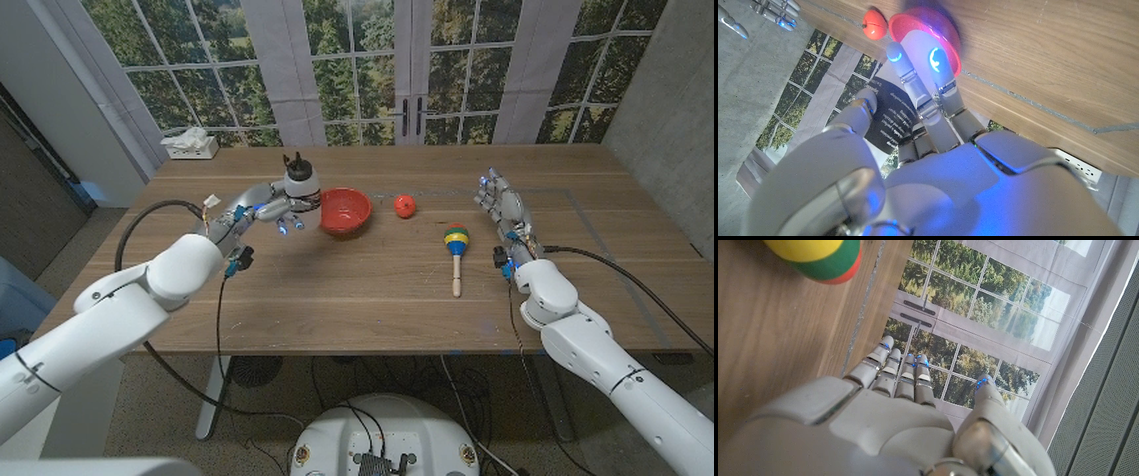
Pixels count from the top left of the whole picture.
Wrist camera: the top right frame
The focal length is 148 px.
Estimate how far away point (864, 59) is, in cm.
77.0
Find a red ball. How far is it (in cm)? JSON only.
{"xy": [875, 23], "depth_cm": 34.1}
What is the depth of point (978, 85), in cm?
41.0
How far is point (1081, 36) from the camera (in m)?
0.175
